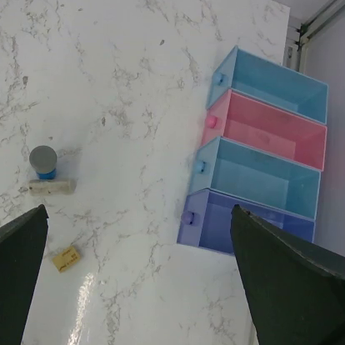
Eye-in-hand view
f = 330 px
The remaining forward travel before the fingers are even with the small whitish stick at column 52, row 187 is 7.3 inches.
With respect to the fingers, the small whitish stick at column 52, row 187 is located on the left.
